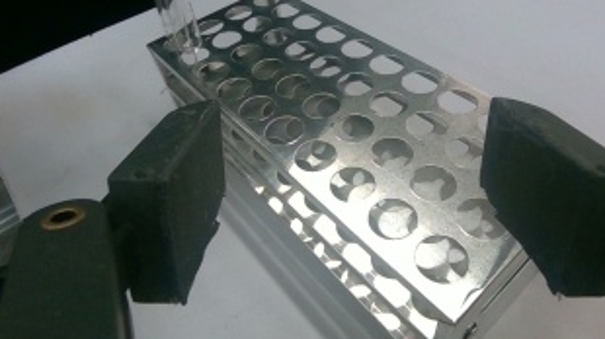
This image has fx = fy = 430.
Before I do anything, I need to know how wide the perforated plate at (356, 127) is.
10.4 centimeters
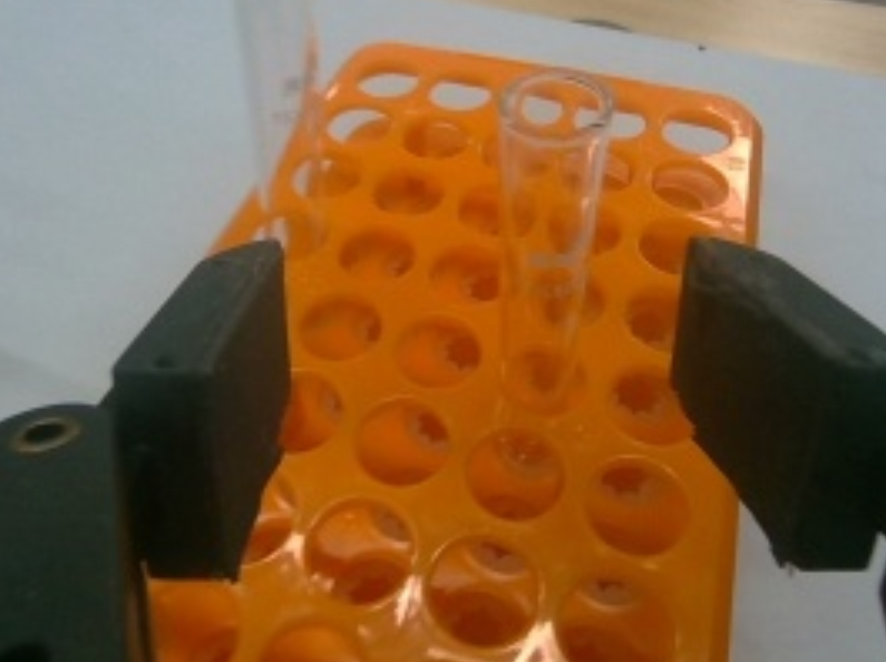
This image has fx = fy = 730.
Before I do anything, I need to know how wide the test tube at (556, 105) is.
1.3 centimeters
